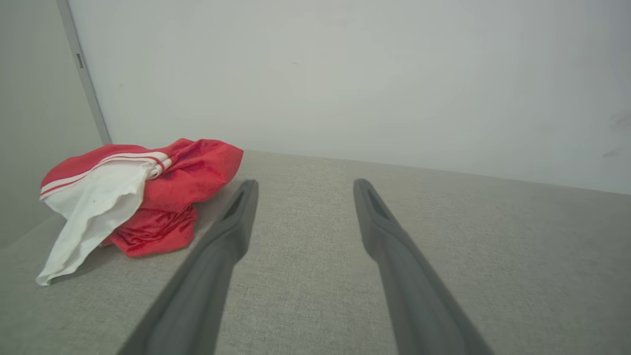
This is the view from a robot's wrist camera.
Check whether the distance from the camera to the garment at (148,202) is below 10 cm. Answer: no
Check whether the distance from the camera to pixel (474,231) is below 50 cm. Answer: yes
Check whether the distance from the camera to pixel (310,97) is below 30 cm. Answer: no
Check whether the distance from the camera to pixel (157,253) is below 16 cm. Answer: no
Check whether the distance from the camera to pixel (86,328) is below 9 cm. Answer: no
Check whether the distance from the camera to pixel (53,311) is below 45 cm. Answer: yes
